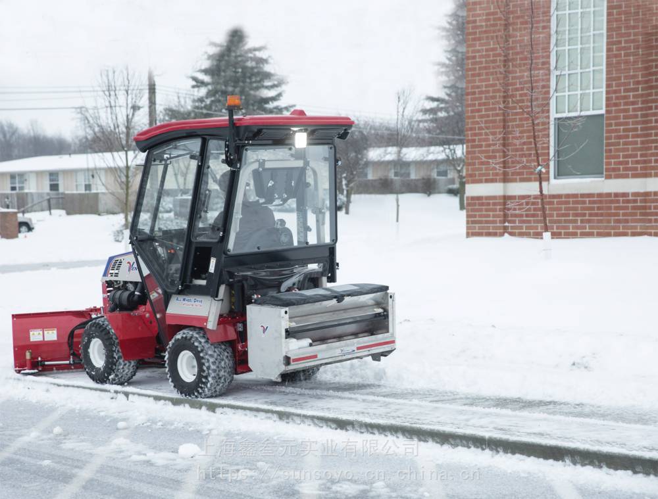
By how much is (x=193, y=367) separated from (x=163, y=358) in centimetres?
100

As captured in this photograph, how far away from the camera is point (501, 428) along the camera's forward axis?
20.1 ft

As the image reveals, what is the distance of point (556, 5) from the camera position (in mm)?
14742

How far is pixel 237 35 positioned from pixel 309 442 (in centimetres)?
4232

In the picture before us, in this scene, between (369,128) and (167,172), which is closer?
(167,172)

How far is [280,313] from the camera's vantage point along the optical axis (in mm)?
6855

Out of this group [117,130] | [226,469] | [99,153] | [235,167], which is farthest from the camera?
[99,153]

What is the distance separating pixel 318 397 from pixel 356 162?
41337mm

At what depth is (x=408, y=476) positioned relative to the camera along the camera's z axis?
534 cm

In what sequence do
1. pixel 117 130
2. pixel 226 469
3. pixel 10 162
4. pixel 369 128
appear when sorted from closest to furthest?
1. pixel 226 469
2. pixel 117 130
3. pixel 369 128
4. pixel 10 162

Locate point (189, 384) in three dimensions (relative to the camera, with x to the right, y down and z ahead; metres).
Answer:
(-1.31, 1.28, 7.43)

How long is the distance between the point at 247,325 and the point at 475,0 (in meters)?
10.7

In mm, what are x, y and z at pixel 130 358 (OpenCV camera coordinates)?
(-2029, 1117, 8070)

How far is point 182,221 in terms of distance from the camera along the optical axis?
7602 mm

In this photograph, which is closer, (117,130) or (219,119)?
(219,119)

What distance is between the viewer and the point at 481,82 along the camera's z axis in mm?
15641

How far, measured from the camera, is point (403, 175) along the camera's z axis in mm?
57812

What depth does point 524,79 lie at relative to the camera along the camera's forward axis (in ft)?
49.6

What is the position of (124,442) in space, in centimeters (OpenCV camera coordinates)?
(-163, 154, 629)

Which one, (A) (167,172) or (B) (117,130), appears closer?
(A) (167,172)

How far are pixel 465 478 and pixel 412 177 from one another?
54173mm

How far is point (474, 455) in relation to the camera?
5719mm

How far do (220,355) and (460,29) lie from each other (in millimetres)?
51970
